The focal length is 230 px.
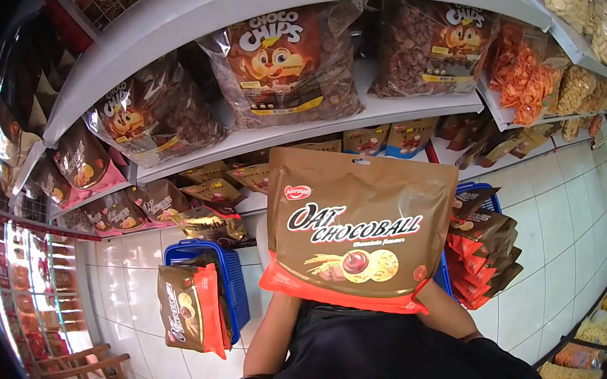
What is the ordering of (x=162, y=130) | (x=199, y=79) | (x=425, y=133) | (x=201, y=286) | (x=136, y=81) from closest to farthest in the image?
(x=136, y=81)
(x=162, y=130)
(x=199, y=79)
(x=201, y=286)
(x=425, y=133)

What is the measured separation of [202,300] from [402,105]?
0.743 m

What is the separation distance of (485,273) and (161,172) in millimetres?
1010

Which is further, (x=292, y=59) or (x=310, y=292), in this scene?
(x=310, y=292)

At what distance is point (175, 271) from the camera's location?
0.631 meters

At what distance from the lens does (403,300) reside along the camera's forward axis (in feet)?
0.986

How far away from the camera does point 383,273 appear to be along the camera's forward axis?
12.13 inches

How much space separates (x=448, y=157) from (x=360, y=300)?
0.772 metres

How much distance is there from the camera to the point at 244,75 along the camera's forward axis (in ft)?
0.903

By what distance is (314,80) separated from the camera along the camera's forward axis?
30.3 centimetres

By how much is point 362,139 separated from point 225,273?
644mm

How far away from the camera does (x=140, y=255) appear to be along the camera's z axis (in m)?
2.011

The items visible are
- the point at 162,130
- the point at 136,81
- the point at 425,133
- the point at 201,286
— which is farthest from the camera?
the point at 425,133

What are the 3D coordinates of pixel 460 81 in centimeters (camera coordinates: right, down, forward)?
(30.4, -21.2, 33.1)

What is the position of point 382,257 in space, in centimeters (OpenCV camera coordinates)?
(11.4, 10.0, 30.9)

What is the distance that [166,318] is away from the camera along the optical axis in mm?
570

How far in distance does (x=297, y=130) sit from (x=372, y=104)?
166mm

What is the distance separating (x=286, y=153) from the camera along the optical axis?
1.244ft

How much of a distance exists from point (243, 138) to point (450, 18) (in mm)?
437

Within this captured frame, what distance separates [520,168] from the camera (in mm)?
847

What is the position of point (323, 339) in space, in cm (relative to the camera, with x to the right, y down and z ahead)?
(3.2, 27.6, 35.3)

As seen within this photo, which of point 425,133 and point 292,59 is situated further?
point 425,133
